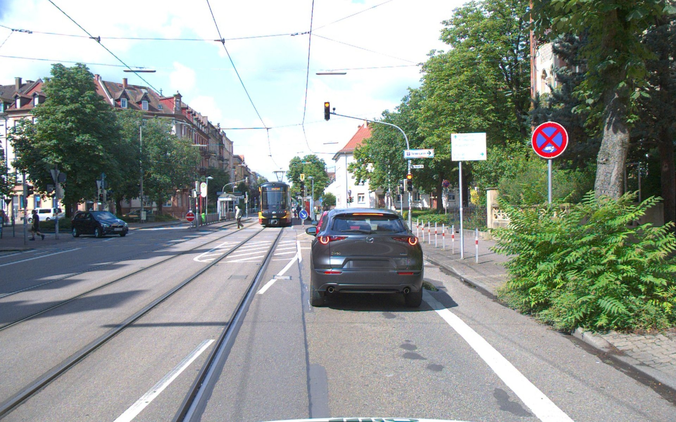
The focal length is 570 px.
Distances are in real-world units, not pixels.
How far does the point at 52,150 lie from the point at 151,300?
4208 cm

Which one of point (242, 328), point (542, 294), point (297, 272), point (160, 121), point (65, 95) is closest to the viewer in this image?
point (242, 328)

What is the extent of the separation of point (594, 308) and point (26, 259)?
2056cm

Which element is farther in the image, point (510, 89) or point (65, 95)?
point (65, 95)

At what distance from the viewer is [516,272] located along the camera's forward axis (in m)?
8.83

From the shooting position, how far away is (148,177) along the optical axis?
70.2m

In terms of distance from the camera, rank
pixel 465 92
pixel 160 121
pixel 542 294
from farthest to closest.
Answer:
1. pixel 160 121
2. pixel 465 92
3. pixel 542 294

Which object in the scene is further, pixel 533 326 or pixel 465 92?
pixel 465 92

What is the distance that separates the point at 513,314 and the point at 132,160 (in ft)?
171

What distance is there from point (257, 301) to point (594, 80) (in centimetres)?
625

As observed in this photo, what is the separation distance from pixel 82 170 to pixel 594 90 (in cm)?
4665

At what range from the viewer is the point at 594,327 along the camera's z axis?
23.5ft

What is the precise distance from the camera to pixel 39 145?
1800 inches

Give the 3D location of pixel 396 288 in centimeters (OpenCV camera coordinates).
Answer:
(78, 115, 841)

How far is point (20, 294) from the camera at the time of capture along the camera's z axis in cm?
1070

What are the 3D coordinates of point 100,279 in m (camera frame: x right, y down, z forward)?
(-5.46, 1.54, 12.80)

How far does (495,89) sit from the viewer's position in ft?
117

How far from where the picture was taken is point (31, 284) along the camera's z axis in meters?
12.4

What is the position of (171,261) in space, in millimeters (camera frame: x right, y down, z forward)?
(-5141, 1530, 16971)

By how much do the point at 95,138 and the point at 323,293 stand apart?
145 ft

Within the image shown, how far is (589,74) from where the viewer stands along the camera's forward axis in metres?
8.67

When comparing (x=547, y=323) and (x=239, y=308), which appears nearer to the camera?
(x=547, y=323)

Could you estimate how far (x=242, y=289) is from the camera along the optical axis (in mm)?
10685
